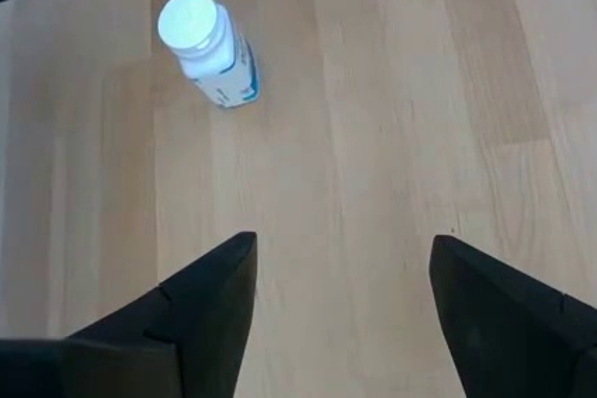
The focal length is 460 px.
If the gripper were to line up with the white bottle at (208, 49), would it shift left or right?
left

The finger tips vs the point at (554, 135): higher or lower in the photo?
lower

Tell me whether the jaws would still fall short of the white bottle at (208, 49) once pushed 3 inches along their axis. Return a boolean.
true

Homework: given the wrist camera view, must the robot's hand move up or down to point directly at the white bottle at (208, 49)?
up

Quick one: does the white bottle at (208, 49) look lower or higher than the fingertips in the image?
higher

